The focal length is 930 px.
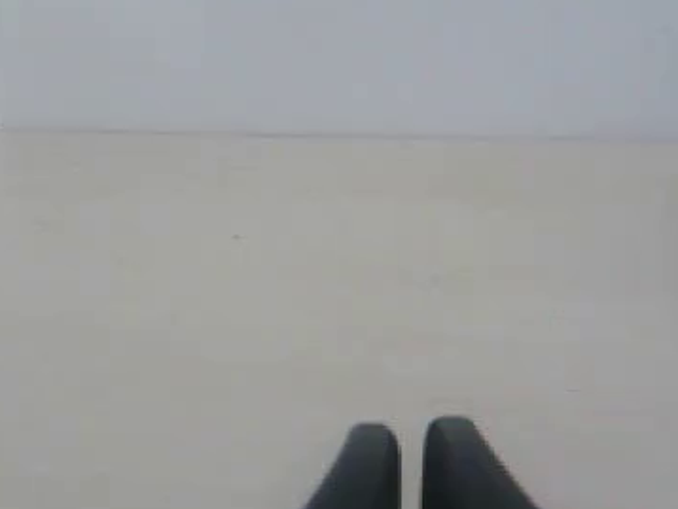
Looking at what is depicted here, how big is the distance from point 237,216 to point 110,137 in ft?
0.604

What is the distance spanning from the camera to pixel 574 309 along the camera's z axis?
19.65 inches

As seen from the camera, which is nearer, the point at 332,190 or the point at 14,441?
the point at 14,441

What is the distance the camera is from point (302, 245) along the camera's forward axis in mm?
586

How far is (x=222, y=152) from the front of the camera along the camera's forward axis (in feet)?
2.359

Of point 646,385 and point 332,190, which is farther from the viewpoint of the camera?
point 332,190

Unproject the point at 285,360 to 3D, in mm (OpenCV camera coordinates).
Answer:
(-28, 55, 481)

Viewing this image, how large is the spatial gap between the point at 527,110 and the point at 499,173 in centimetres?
6.1

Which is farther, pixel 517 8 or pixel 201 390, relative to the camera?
pixel 517 8

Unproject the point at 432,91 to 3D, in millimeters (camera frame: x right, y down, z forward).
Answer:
(69, -120, 688)

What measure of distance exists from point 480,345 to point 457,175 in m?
0.207

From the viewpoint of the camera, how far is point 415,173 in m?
0.665

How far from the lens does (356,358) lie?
0.478 m

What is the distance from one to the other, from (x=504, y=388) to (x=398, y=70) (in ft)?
1.028

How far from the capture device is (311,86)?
2.310ft

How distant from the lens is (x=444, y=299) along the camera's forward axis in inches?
20.40

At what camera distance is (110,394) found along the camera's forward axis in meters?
0.468

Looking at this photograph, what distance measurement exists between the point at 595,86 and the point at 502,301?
0.231 metres

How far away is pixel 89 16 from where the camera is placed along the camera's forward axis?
2.323 ft

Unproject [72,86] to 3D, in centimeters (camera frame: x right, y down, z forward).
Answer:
(-20.3, -12.9, 74.3)

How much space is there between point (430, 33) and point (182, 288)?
26.2 centimetres
